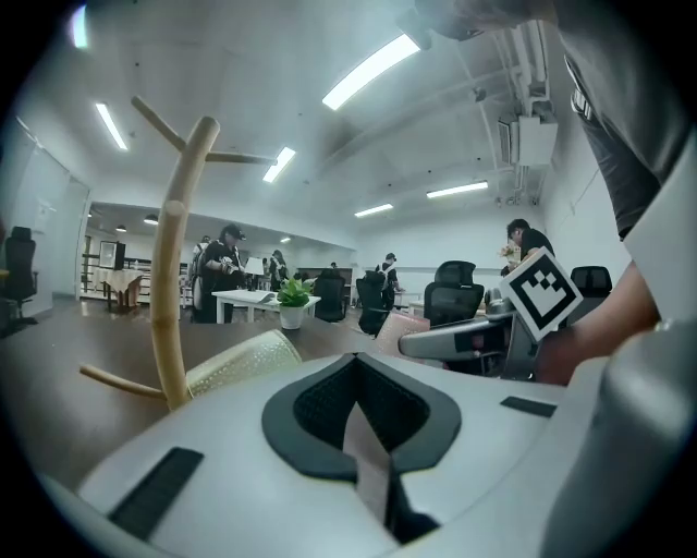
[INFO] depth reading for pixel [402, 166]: 3.0 m.
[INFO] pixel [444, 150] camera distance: 2.4 m.
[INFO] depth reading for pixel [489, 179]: 2.7 m.
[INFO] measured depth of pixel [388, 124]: 2.1 m.
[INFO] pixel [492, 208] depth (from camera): 3.3 m.
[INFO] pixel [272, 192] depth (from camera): 4.0 m.
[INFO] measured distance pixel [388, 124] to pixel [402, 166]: 1.1 m.
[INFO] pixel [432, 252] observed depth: 4.4 m.
